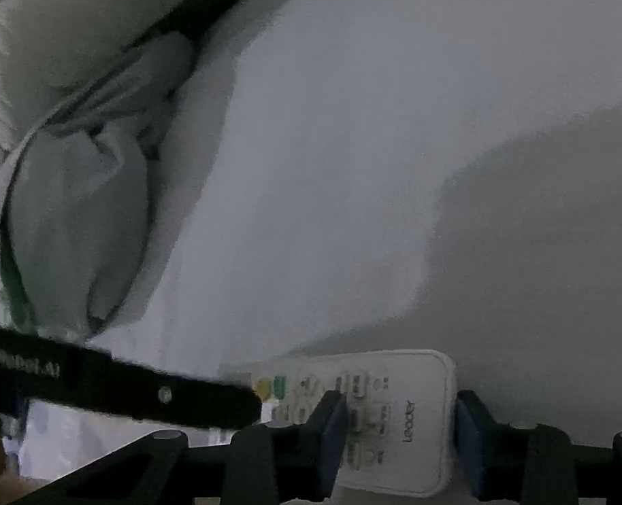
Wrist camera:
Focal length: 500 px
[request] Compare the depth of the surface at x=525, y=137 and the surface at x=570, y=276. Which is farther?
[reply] The surface at x=525, y=137 is the farther one.
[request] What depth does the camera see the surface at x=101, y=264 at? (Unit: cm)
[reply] The surface at x=101, y=264 sits about 40.7 centimeters away.
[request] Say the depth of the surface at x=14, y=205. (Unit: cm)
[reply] About 39.6 centimeters.
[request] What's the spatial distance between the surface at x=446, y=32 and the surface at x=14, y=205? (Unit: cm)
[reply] Looks like 37.0 centimeters.
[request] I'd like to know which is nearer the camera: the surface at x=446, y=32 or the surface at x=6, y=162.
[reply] The surface at x=446, y=32 is nearer.
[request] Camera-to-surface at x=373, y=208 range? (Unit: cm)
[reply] It's 24.0 centimeters away.
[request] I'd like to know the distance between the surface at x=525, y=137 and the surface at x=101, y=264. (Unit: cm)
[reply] Roughly 34.5 centimeters in a straight line.
